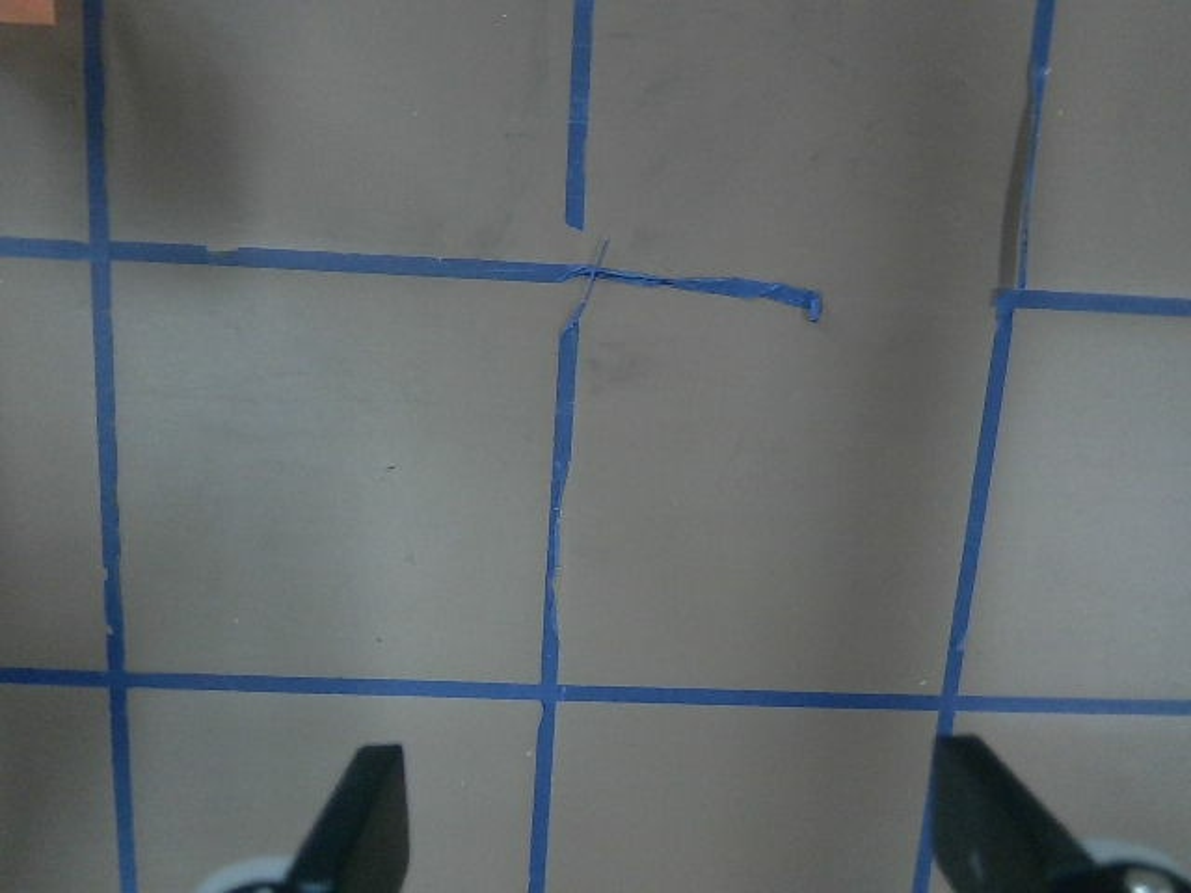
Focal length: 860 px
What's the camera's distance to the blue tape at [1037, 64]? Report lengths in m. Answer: Around 0.448 meters.
